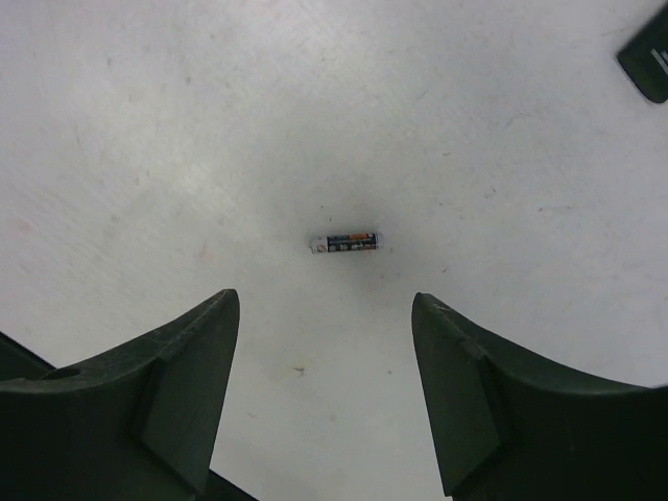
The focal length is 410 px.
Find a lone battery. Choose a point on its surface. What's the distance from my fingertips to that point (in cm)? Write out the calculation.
Where the fingertips would meet: at (323, 301), depth ~ 14.9 cm
Lone battery: at (348, 242), depth ~ 24.2 cm
Ahead = object depth - fingertip depth = 24.2 - 14.9 = 9.3 cm
Right of the fingertips ~ 1.2 cm
Down from the fingertips ~ -2.2 cm
Straight-line distance = sqrt(ahead**2 + right**2 + down**2) = sqrt(9.3**2 + 1.2**2 + (-2.2)**2) = 9.6 cm
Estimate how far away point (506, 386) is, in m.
0.071
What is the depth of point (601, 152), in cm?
24.3
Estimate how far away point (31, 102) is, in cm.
21.1
